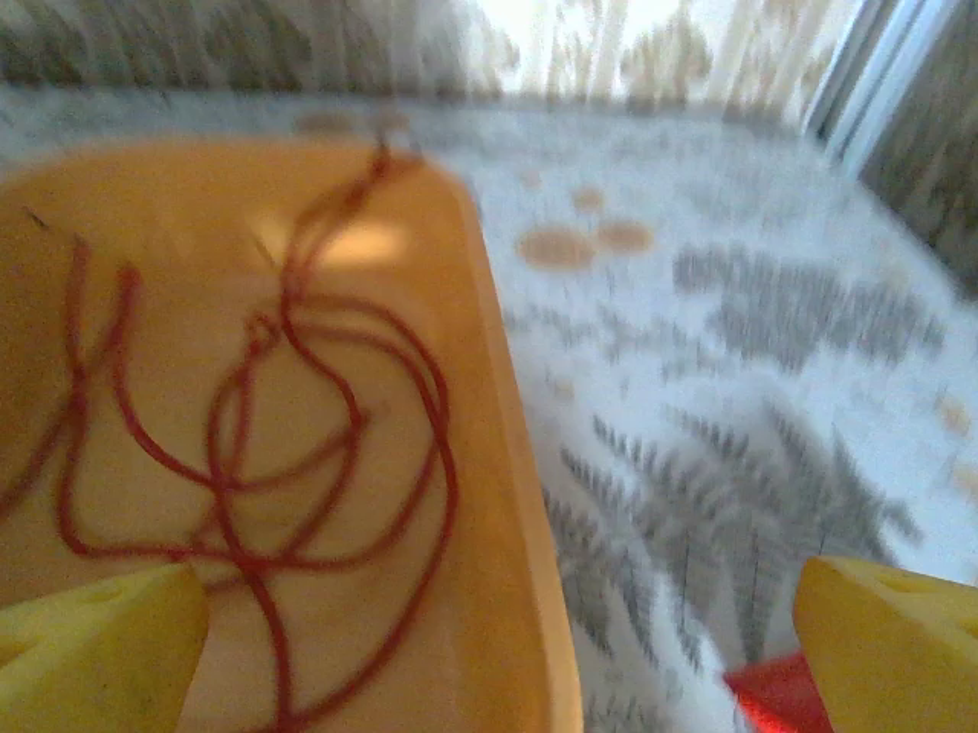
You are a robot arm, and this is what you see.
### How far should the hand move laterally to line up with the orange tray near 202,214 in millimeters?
111 mm to the left.

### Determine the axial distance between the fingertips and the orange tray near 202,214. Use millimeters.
~160 mm.

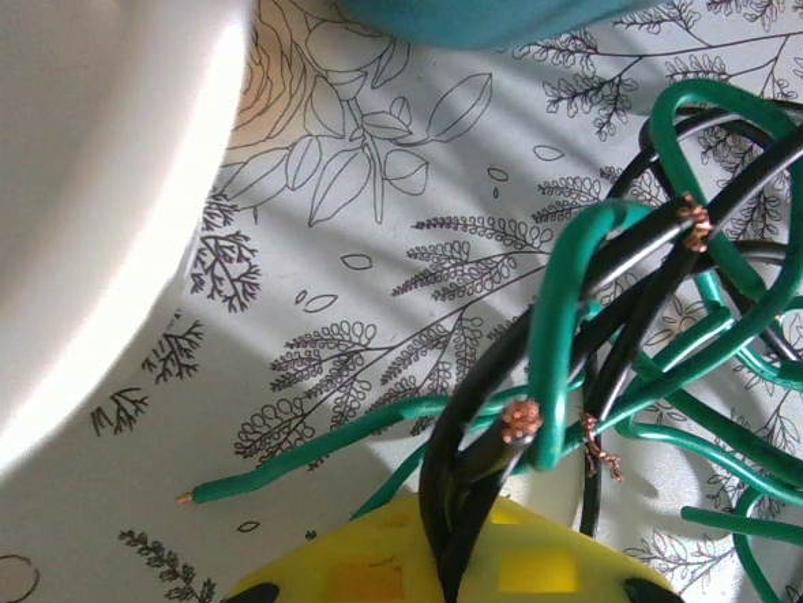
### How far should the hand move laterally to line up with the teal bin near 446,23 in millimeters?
1 mm to the left.

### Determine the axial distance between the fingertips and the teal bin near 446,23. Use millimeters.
~34 mm.

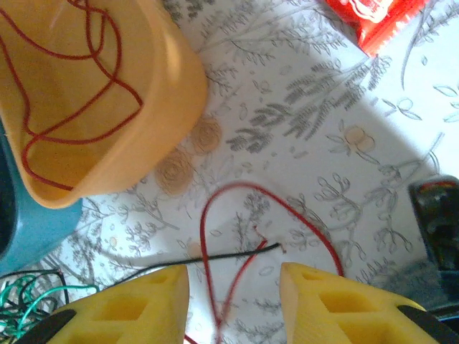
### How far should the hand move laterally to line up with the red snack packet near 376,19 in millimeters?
76 mm to the right.

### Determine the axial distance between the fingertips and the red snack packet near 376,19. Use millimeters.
~96 mm.

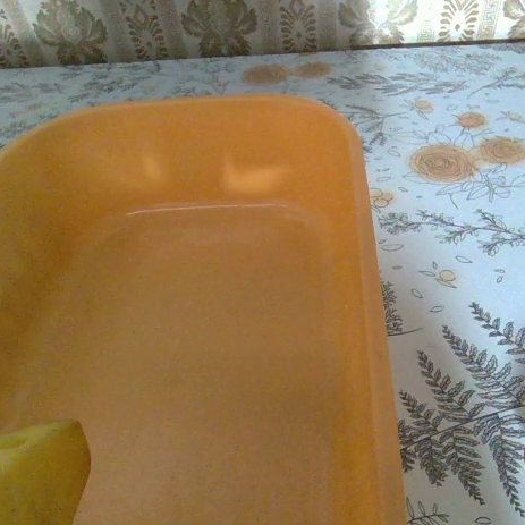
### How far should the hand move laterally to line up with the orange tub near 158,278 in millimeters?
73 mm to the left.

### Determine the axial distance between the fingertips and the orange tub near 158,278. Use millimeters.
~132 mm.

